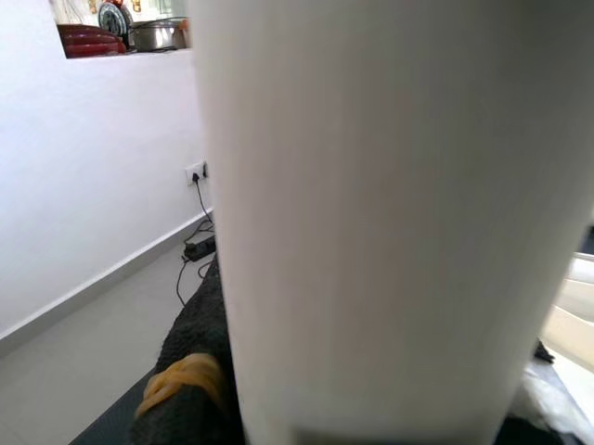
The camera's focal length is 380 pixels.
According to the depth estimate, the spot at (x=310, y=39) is 0.045 m from the camera.
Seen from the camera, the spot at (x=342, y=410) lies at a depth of 0.060 m.
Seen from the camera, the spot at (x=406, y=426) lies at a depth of 0.061 m.
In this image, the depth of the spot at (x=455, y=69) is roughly 0.044 m.
